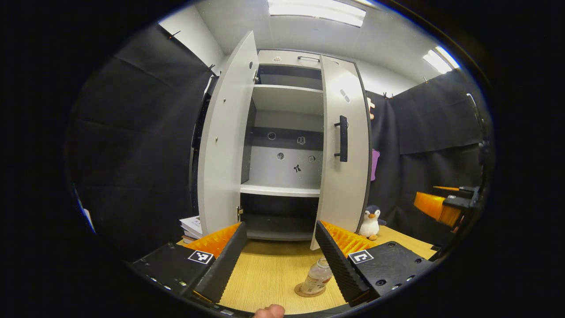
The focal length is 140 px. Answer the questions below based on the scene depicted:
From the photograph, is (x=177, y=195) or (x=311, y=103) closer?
(x=311, y=103)

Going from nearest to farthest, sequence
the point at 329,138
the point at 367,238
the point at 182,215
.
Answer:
the point at 329,138, the point at 367,238, the point at 182,215

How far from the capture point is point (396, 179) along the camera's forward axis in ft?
3.156

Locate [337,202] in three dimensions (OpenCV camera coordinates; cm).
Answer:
(15.4, 13.4, 36.1)

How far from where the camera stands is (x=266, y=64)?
0.488 m

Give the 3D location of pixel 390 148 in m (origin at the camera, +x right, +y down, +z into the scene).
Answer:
(0.961, -0.122, 0.981)

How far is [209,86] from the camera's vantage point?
0.963 m

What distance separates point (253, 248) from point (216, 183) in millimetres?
459

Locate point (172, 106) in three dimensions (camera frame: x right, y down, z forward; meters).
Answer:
(-0.680, -0.383, 0.612)

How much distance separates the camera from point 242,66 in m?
0.301

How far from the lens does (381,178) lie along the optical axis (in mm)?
973

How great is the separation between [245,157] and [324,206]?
37.7 cm

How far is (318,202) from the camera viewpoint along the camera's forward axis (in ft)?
2.324

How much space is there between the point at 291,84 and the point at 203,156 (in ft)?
2.137

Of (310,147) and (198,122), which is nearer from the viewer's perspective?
(310,147)

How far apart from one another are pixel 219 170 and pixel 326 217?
30.3 cm

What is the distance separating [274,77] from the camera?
23.03 inches

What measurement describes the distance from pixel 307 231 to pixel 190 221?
514 millimetres

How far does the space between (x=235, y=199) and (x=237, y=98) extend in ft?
1.062

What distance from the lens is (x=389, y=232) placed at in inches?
22.24

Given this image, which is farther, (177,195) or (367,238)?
(177,195)

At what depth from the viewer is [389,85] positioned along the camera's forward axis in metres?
1.113

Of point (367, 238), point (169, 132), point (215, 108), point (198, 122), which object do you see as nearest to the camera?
point (215, 108)
